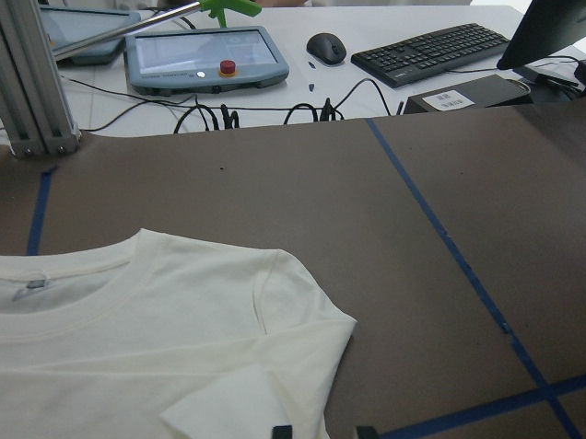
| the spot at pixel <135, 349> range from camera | 33.2 cm. |
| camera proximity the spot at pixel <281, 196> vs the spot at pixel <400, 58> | The spot at pixel <281, 196>. |
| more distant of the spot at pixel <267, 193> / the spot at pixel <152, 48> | The spot at pixel <152, 48>. |
